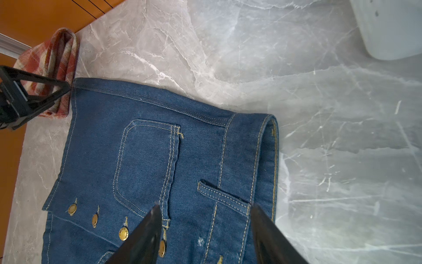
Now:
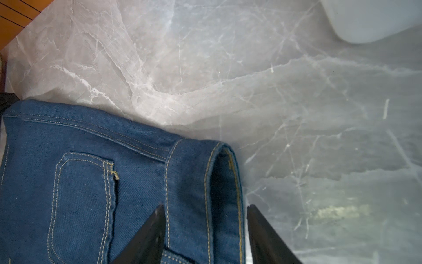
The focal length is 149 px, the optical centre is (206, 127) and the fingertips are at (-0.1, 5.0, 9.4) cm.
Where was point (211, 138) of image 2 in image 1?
[262, 113]
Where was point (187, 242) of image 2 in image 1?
[235, 183]
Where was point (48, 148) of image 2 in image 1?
[116, 116]
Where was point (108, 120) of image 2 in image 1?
[173, 97]
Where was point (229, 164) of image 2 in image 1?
[272, 132]
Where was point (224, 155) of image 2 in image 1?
[270, 125]
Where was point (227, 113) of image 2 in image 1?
[274, 100]
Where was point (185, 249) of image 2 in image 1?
[233, 188]
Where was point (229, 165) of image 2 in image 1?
[272, 132]
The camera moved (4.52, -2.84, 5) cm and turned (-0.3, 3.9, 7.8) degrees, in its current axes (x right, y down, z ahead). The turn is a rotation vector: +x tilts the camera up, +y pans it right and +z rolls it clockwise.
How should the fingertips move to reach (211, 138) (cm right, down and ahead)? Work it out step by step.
Match in image 1: (262, 113)
Lens distortion: small
Corrected for the turn = (262, 113) rotated by (0.3, -3.9, -7.8) degrees = (248, 106)
Parallax in x = 248 - 211 = 37 px
Pixels from centre = 248 - 206 = 42 px
Depth = (focal length * move right - pixels from centre * move ahead) / parallax = (149 * 4.52 - 42 * 5) / 37 = (673.48 - 210) / 37 = 463.48 / 37 = 12.5 cm
Right of the camera = (x - centre x) * depth / focal length = (211 - 206) * 12.5 / 149 = 0.4 cm
Down from the camera = (y - centre y) * depth / focal length = (138 - 127) * 12.5 / 149 = 0.9 cm
From the fingertips = (right, down, depth) - fingertips = (0.4, 0.9, 12.5) - (-0.1, 5.0, 9.4) = (0.5, -4.1, 3.1) cm
Between the fingers? no
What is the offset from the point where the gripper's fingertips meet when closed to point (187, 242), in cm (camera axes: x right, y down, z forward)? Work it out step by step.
Match in image 1: (235, 183)
Lens distortion: small
Corrected for the turn = (235, 183) rotated by (0.3, -3.9, -7.8) degrees = (232, 178)
Parallax in y = 178 - 242 = -64 px
Pixels from centre = 178 - 127 = 51 px
Depth = (focal length * move down - pixels from centre * move ahead) / parallax = (149 * (-2.84) - 51 * 5) / (-64) = (-423.16 - 255) / (-64) = -678.16 / (-64) = 10.6 cm
Right of the camera: about -1.3 cm
Down from the camera: about 7.7 cm
From the fingertips = (right, down, depth) - fingertips = (-1.3, 7.7, 10.6) - (-0.1, 5.0, 9.4) = (-1.2, 2.7, 1.2) cm
Between the fingers? no
